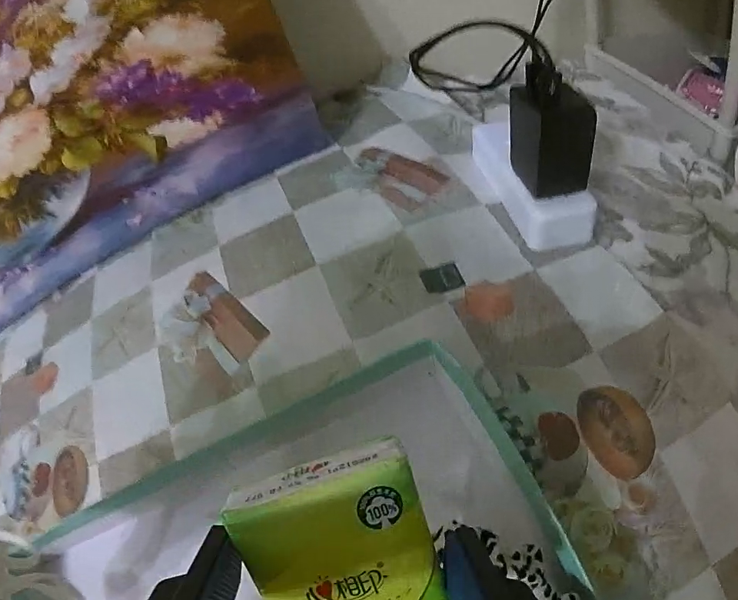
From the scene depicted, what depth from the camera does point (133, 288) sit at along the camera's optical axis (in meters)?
0.35

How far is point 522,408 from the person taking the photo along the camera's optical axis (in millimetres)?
231

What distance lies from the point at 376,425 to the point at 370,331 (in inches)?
2.41

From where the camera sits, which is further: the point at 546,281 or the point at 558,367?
the point at 546,281

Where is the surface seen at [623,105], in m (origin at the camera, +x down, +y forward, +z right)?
(-0.205, 0.392, 0.247)

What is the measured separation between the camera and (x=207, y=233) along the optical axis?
369 mm

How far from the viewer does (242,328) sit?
29.6 centimetres

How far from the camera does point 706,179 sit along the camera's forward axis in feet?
1.03

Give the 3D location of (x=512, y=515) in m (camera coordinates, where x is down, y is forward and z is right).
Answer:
(0.095, 0.193, 0.068)

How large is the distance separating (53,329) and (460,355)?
34.4cm

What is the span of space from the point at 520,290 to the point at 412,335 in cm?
7.3

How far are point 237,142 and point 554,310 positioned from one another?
0.941ft

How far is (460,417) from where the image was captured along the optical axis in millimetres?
228

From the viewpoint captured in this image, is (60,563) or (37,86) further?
(37,86)

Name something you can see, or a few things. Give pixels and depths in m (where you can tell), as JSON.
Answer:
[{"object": "tray", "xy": [405, 415], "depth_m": 0.235}, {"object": "white block", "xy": [544, 208], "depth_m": 0.278}, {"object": "black charger", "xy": [550, 130], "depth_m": 0.237}, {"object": "spotted cloth", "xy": [527, 570]}, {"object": "green tissue pack", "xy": [344, 561], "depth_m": 0.098}]

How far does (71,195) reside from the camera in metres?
0.35

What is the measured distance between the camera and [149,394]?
282 millimetres

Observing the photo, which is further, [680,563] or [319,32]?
[319,32]
